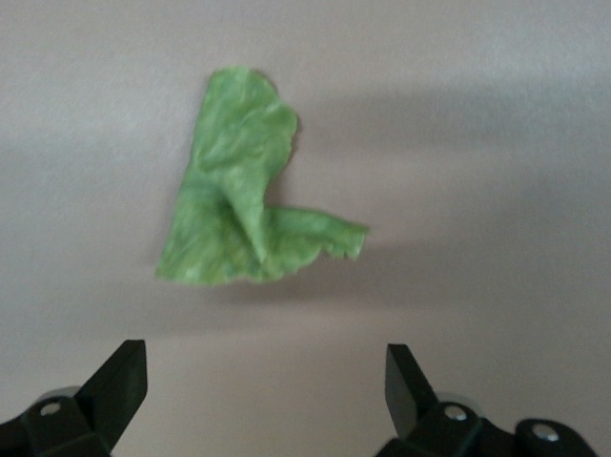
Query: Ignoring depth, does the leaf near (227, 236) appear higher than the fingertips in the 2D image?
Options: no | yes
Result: yes
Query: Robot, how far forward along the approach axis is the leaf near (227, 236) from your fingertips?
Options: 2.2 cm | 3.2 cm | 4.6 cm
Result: 4.6 cm
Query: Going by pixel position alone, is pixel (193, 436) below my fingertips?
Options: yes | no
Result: yes
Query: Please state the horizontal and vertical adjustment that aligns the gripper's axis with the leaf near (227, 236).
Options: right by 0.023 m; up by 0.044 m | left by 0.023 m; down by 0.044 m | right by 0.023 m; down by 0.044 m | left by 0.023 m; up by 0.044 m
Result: left by 0.023 m; up by 0.044 m
